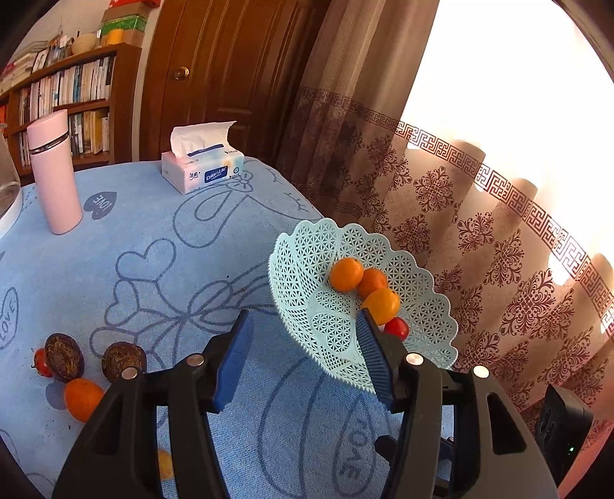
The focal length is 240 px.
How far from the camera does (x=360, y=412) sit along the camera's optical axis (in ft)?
0.549

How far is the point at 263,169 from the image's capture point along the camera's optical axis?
0.458 meters

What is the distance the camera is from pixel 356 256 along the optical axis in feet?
0.980

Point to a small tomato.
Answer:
(41, 363)

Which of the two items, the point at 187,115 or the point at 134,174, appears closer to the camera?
the point at 134,174

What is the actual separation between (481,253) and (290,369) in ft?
1.741

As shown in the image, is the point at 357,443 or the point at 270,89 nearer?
the point at 357,443

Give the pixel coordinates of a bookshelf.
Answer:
[69, 100]

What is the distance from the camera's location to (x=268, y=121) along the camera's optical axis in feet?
3.583

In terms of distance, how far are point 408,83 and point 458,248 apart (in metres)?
0.580

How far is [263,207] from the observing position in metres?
0.352

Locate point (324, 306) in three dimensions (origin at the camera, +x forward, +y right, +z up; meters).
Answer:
(0.245, 0.021, -0.057)

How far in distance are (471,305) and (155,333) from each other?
0.590m

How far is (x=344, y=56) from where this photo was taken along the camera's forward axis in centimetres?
62.8

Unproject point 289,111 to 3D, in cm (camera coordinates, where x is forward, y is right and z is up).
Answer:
(108.3, -7.9, 74.7)

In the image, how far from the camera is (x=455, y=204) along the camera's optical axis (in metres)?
0.540

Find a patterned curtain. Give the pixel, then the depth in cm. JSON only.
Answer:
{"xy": [480, 230], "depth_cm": 40.8}

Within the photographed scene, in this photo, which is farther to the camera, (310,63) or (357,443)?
(310,63)

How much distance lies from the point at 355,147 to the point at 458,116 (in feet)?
1.398

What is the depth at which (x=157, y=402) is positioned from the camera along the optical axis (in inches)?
2.27

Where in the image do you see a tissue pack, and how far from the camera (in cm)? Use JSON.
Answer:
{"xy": [202, 169], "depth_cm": 32.6}

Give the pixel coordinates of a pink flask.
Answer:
(56, 173)
